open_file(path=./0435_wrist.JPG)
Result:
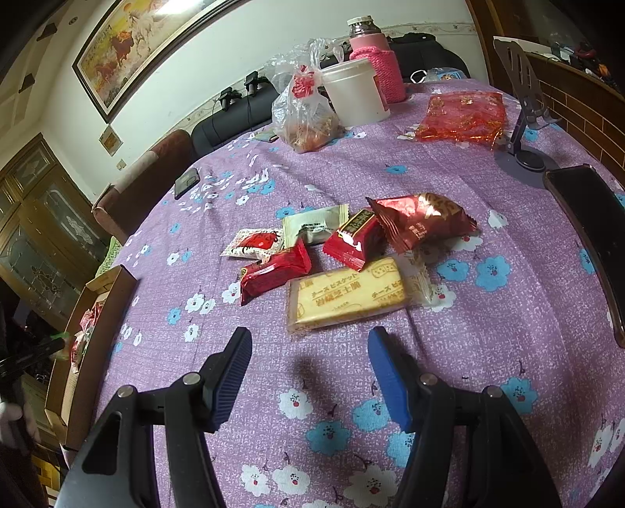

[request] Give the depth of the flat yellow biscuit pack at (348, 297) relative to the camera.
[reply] About 13.6 centimeters from the camera.
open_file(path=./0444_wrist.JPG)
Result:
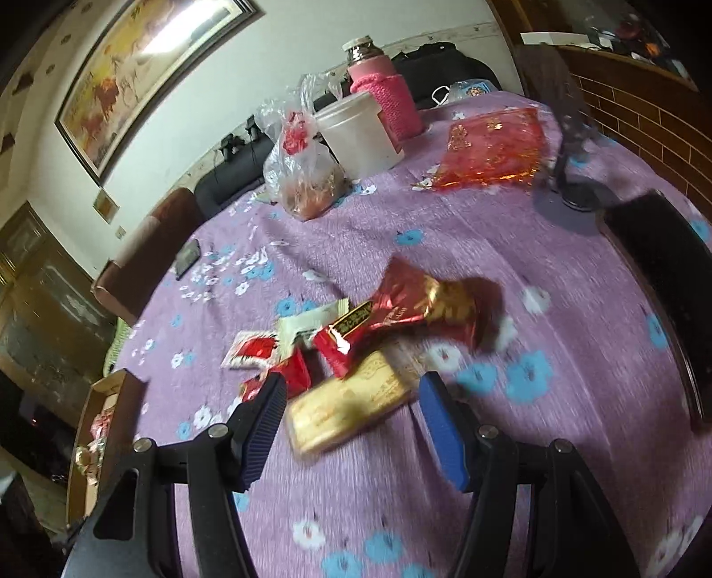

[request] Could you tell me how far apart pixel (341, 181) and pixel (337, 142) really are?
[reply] It comes to 5.2 centimeters.
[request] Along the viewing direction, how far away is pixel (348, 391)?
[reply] Maybe 14.2 centimeters.
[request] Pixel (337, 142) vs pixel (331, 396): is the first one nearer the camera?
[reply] No
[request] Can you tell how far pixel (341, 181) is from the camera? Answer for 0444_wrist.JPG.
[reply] 32.1 centimeters from the camera.
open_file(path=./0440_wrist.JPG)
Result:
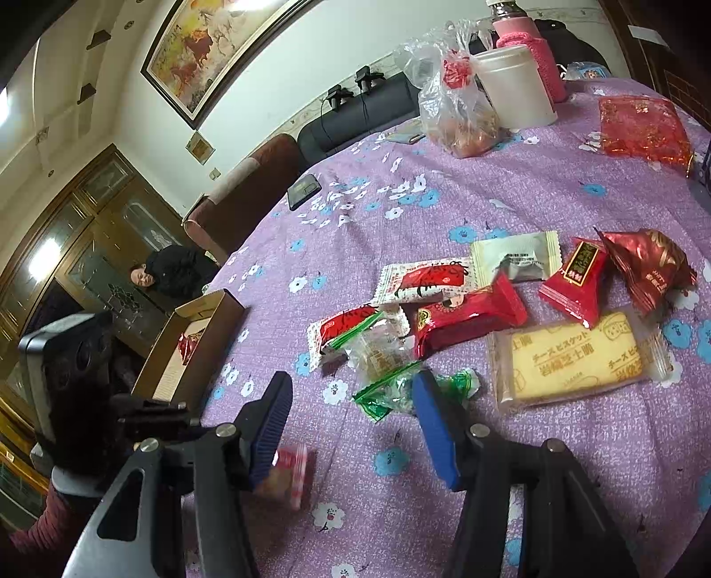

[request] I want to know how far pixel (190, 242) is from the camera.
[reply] 293.7 centimeters from the camera.
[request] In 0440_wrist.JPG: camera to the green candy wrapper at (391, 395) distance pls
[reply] Looks like 13.5 centimeters.
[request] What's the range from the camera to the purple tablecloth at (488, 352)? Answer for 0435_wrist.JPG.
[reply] 8.9 centimeters.
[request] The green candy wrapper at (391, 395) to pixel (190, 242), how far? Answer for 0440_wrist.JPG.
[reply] Approximately 356.3 centimeters.
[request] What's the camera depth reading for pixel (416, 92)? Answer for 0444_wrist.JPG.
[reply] The camera is 98.8 centimeters from pixel (416, 92).
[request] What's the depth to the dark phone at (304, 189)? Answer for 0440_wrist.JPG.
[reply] 54.0 centimeters, roughly.
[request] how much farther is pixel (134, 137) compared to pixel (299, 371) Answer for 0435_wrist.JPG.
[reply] About 144.0 centimeters.
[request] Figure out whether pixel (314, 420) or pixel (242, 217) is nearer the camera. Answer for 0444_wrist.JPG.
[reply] pixel (314, 420)
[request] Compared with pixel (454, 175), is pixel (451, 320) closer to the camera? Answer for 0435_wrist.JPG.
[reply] Yes
